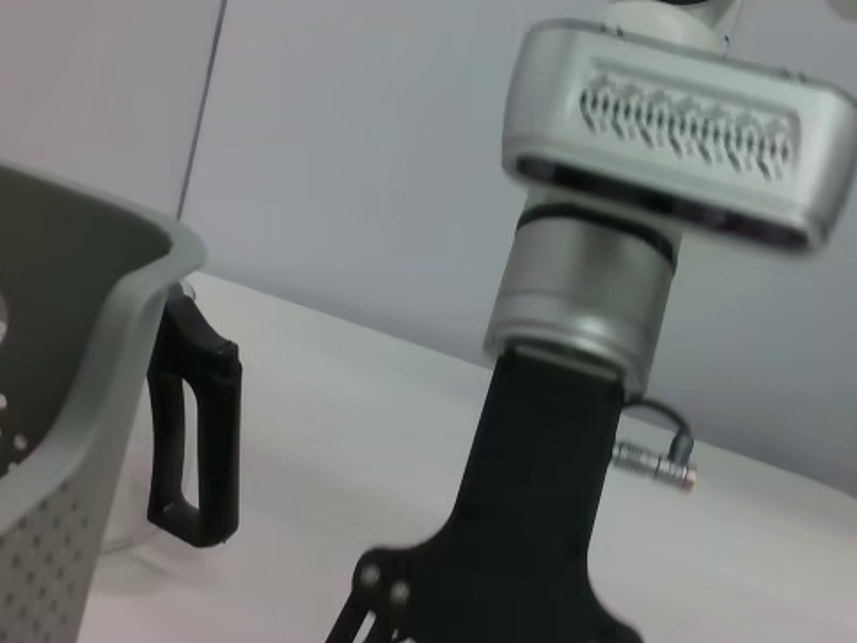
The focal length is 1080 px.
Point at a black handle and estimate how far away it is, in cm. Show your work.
Position in the image: (196, 356)
Edges: (194, 302), (194, 546)
Apparent size = 546 - 302 = 244 px
Real size: about 11.0 cm
Distance from the camera = focal length * real size / apparent size = 1080 * 11.0 / 244 = 48.7 cm
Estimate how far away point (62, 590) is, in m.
0.294
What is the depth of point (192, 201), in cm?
93.7
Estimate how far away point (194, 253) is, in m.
0.306
